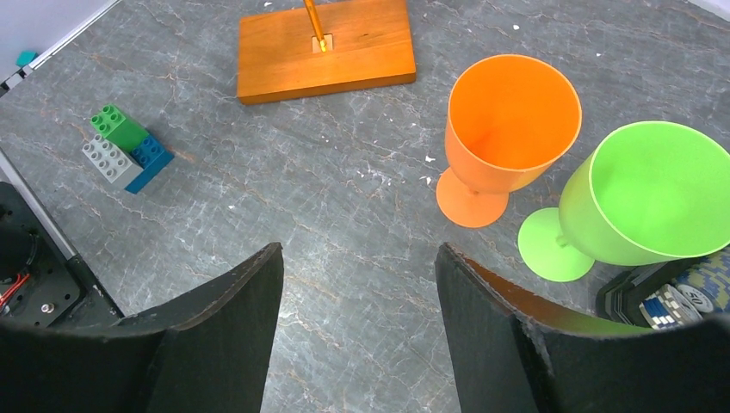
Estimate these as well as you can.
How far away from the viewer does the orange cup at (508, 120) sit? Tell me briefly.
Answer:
It's about 0.299 m away.
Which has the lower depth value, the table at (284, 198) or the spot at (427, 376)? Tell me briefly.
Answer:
It looks like the spot at (427, 376) is nearer.
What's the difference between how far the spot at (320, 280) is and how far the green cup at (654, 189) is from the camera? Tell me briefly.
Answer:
By about 0.127 m.
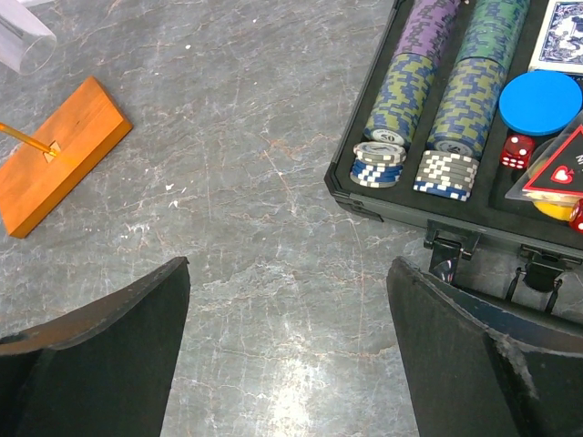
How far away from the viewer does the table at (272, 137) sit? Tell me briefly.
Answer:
It's about 0.419 m away.
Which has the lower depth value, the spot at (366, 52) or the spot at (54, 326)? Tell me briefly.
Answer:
It looks like the spot at (54, 326) is nearer.
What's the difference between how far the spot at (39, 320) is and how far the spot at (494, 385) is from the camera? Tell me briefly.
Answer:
By about 0.388 m.
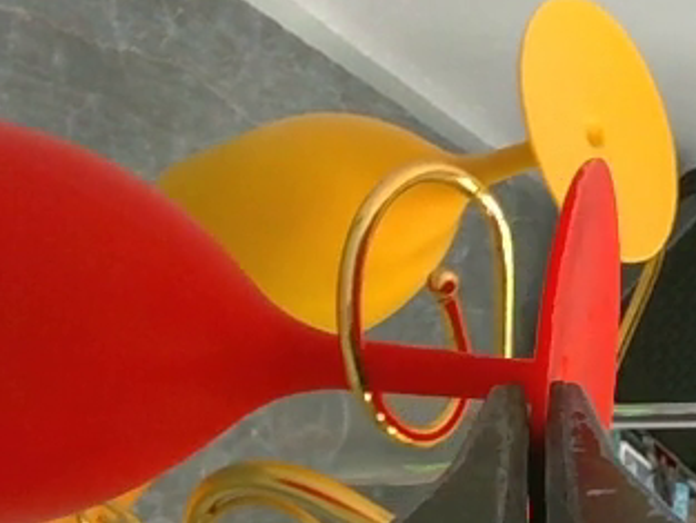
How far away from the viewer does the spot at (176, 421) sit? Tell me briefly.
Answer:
It's about 0.169 m away.
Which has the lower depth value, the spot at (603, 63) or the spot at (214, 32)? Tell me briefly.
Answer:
It looks like the spot at (603, 63) is nearer.
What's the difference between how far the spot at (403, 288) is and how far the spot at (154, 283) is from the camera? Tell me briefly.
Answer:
By about 0.143 m.
